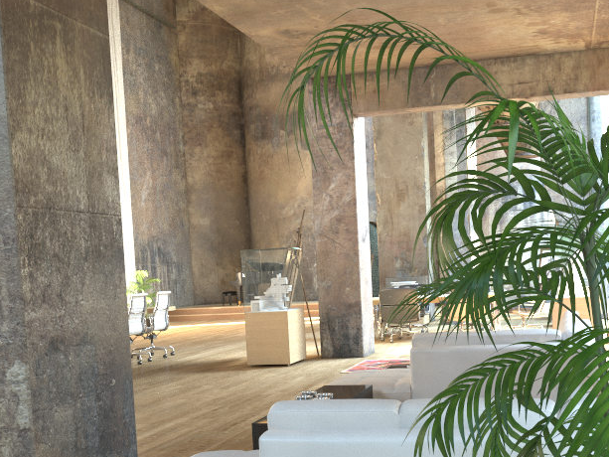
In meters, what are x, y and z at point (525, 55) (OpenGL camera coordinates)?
(2.83, 2.21, -11.40)

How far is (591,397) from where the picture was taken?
1631 millimetres

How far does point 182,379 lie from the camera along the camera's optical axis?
10.5m

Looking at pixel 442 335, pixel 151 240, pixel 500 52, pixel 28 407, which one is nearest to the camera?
pixel 28 407

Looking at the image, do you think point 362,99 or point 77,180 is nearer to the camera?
point 77,180

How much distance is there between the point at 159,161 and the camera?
26.0m

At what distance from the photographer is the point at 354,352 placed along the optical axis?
12.0 metres

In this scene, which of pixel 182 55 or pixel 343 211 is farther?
pixel 182 55

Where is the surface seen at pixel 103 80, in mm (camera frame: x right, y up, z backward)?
(-1239, 901, -5651)

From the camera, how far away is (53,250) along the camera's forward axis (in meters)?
4.94

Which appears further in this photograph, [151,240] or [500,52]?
[151,240]

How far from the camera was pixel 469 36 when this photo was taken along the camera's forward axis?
34.1 ft

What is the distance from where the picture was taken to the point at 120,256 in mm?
5659

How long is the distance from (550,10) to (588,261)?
8011 mm

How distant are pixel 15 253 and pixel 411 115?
589 inches

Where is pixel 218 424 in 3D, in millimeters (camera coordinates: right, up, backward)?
(-715, -1615, -7112)

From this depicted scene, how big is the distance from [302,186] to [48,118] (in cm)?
2135

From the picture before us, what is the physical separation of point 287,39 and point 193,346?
694 cm

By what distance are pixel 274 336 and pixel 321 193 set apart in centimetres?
215

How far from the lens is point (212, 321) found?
23.6 meters

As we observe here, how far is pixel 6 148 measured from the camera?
4670 millimetres

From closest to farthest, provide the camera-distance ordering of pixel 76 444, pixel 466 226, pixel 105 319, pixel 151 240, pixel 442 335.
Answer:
pixel 76 444 < pixel 105 319 < pixel 442 335 < pixel 466 226 < pixel 151 240

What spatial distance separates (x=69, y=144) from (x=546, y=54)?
781cm
